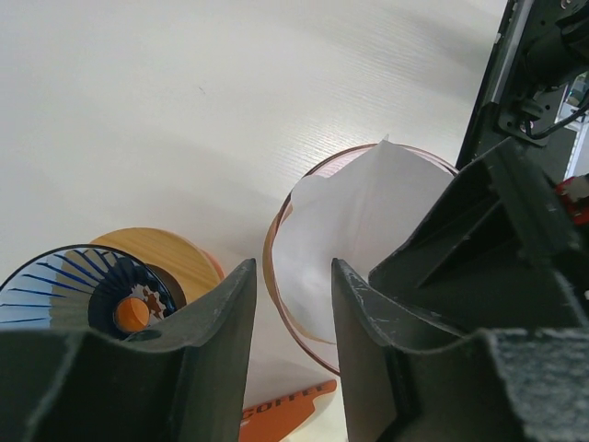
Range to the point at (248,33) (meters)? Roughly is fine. 0.42m
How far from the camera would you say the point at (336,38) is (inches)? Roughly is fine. 17in
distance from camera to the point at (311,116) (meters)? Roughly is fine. 0.42m
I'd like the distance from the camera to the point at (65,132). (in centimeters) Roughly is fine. 39cm
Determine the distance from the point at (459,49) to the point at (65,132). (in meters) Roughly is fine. 0.47m
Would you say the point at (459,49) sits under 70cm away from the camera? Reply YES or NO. YES
